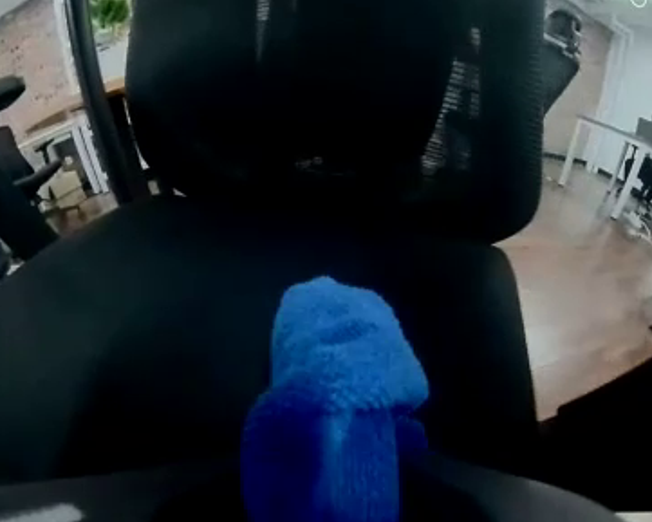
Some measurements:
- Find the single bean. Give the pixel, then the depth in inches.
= no single bean visible
